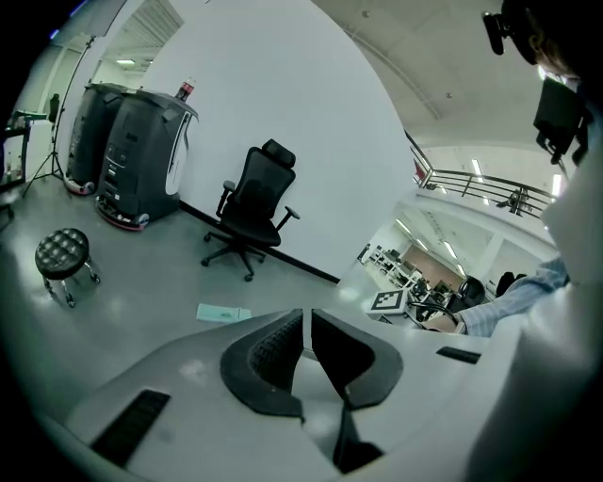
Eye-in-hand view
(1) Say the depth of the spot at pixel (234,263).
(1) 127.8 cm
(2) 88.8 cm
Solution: 1
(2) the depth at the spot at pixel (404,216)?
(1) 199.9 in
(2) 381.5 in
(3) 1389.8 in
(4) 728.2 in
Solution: 1
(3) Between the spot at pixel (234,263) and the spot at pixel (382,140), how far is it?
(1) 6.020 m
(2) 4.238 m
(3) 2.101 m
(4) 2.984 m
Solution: 3
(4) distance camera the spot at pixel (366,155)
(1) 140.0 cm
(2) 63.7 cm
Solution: 1
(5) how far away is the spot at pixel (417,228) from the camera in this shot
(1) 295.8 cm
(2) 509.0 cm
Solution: 2
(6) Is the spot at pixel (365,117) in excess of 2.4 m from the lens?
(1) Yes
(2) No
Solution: 2
